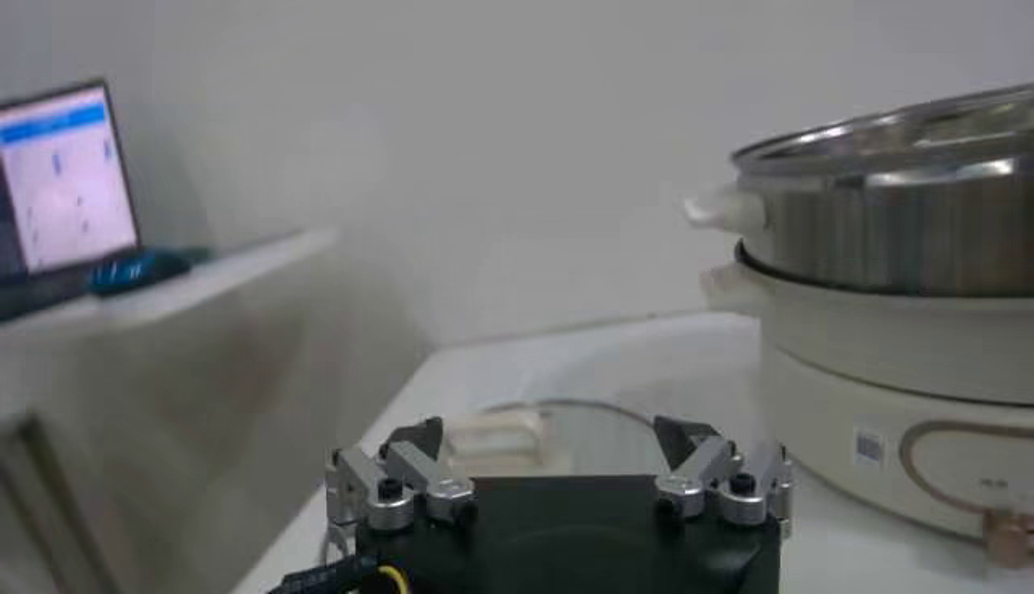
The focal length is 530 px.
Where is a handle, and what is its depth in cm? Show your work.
Location: (727, 209)
Opposite edges: (686, 200), (767, 214)
Size in pixels = sqrt((767 - 686)**2 + (214 - 200)**2) = 82 px
Physical size ~ 5.8 cm
Distance from the camera = focal length * physical size / size in pixels = 530 * 5.8 / 82 = 37.5 cm
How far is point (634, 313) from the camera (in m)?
0.729
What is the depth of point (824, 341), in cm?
31.6
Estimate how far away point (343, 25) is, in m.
0.666
